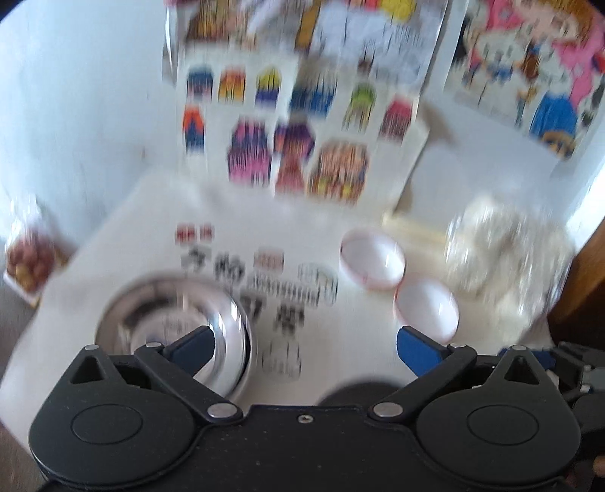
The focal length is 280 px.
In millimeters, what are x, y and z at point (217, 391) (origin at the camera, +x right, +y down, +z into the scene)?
(-83, 124, 238)

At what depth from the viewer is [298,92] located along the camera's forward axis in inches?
13.11

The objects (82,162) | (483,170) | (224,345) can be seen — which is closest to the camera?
(224,345)

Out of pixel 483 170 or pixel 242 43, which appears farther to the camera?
pixel 483 170

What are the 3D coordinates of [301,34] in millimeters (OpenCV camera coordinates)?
(-6, -283, 270)

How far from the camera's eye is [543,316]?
0.285 m

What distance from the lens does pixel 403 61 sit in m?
0.272

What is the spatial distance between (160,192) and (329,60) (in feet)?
1.133

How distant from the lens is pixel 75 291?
0.291 meters

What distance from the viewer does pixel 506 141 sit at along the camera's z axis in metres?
0.306

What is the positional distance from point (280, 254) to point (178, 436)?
13.66 inches

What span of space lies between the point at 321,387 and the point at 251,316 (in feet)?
0.374

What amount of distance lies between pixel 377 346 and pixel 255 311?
151mm

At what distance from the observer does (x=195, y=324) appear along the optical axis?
0.958 feet

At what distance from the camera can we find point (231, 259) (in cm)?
37.1

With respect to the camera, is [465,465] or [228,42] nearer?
[465,465]

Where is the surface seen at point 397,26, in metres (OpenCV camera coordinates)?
(0.110, -0.281, 0.238)

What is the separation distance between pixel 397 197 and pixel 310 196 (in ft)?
0.464

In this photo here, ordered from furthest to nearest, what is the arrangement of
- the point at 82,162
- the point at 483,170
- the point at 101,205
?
1. the point at 101,205
2. the point at 82,162
3. the point at 483,170

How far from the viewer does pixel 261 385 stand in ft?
0.887

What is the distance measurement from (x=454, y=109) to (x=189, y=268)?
1.354 ft

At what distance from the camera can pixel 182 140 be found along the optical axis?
1.367 feet
